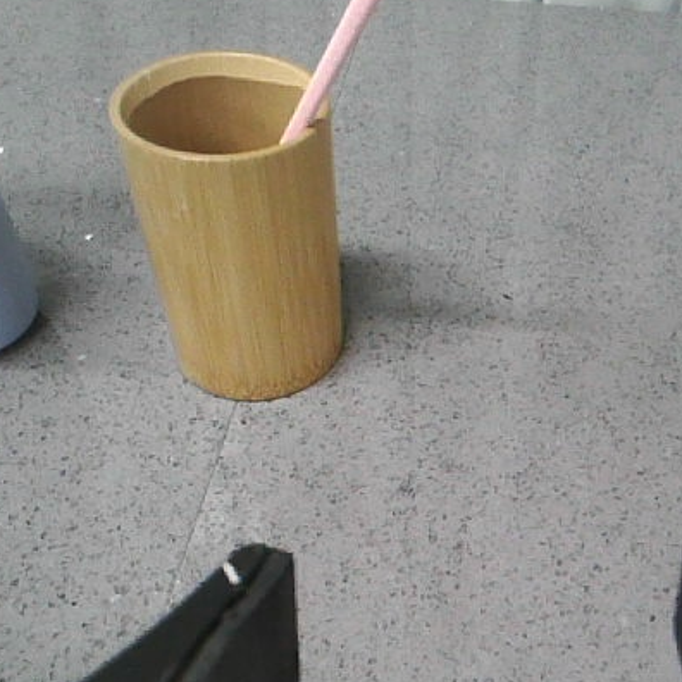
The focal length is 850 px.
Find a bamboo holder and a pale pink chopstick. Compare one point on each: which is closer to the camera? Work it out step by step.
Bamboo holder: pixel (240, 235), depth ≈ 32.6 cm
Pale pink chopstick: pixel (334, 54), depth ≈ 29.5 cm
Depths: 29.5 < 32.6
Closer to the camera: pale pink chopstick
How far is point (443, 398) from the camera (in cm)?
40.4
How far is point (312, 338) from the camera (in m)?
0.386
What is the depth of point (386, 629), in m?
0.324
